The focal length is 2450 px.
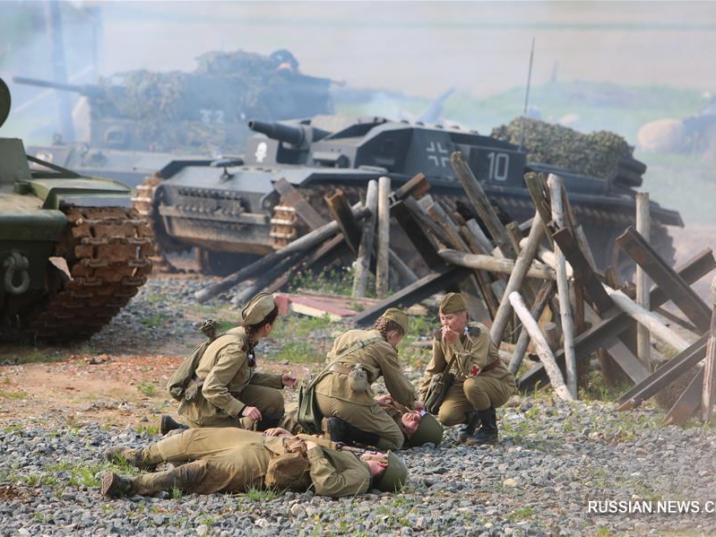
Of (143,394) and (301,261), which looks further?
(301,261)

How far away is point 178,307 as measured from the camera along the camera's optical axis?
2795 cm

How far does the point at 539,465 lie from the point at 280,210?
18.4 metres

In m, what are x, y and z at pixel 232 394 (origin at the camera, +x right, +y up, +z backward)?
(-0.70, -0.70, -13.69)

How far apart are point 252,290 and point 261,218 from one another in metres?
3.66

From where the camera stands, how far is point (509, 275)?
20.9 m

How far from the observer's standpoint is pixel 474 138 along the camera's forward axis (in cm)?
3797

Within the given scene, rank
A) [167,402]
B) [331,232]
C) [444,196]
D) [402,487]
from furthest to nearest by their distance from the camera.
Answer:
[444,196] → [331,232] → [167,402] → [402,487]

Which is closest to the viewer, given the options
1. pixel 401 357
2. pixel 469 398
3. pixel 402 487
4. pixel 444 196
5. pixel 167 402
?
pixel 402 487

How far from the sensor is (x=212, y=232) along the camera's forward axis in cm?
3449

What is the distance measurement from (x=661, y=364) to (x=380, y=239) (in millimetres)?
9762

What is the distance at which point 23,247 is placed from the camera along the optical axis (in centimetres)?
2079

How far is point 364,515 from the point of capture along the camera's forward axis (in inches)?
440

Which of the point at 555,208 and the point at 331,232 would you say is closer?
the point at 555,208

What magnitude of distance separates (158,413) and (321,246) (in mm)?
13284

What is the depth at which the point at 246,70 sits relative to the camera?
71366 millimetres

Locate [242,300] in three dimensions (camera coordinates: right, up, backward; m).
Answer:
(-1.34, -0.37, -28.31)

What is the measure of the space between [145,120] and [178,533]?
5355cm

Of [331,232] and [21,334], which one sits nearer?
[21,334]

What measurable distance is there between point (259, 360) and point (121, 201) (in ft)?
6.17

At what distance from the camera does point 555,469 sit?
1313 centimetres

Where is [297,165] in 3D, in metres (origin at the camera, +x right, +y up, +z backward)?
(-0.92, 1.56, -37.03)

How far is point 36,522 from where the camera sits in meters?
11.0
